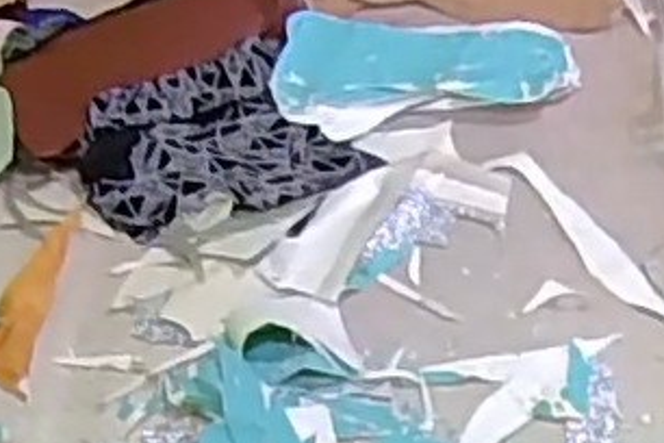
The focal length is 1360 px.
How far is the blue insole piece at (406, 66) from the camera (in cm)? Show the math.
Opposite edges: (274, 64), (577, 66)
Physical size: about 18.3 cm
Apparent size = sqrt((577 - 274)^2 + (66 - 64)^2) = 303 px
Depth = focal length * physical size / apparent size = 1360 * 18.3 / 303 = 82.1 cm
